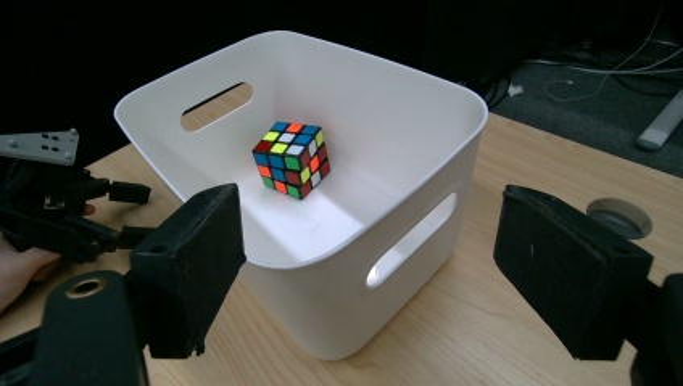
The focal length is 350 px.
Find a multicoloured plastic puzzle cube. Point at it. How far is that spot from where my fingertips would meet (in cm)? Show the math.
Where the fingertips would meet: at (368, 213), depth ≈ 11.2 cm
Multicoloured plastic puzzle cube: at (290, 150), depth ≈ 35.3 cm
Ahead = object depth - fingertip depth = 35.3 - 11.2 = 24.1 cm
Right of the fingertips ≈ -5.9 cm
Down from the fingertips ≈ -4.9 cm
Straight-line distance = √(ahead² + right² + down²) = √(24.1² + (-5.9)² + (-4.9)²) = 25.3 cm
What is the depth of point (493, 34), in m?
1.41
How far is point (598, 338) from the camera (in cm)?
6.9
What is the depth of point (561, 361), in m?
0.25
